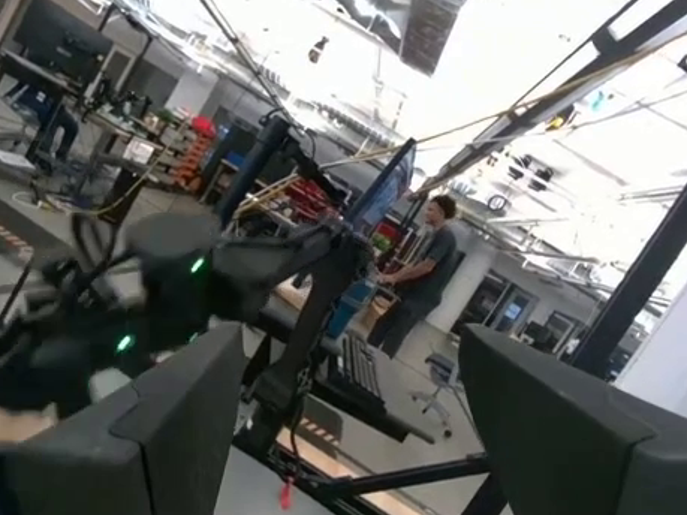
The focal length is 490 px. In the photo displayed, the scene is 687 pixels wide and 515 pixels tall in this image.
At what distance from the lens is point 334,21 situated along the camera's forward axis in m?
4.576

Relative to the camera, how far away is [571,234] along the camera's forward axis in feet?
14.755

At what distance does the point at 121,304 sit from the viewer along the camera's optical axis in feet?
1.110

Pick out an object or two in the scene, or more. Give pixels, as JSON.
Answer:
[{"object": "person", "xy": [433, 255]}]

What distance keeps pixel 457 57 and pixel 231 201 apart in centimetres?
357.7

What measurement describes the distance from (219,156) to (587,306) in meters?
3.531

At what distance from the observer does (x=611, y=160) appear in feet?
14.126

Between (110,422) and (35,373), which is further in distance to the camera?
(35,373)

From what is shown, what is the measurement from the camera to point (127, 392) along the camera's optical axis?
70mm

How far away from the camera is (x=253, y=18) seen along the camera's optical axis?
4599 millimetres

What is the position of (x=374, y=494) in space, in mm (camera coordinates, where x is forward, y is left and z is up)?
(776, -49, -380)

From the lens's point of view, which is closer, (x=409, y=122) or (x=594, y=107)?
(x=594, y=107)

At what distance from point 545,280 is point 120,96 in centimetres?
412.9

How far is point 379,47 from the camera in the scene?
14.957ft

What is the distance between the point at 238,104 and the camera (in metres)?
4.734

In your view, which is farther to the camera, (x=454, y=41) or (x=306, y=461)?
(x=454, y=41)

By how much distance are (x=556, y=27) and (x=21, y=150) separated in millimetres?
4138

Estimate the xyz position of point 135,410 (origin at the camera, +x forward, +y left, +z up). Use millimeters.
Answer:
(63, 28, -21)
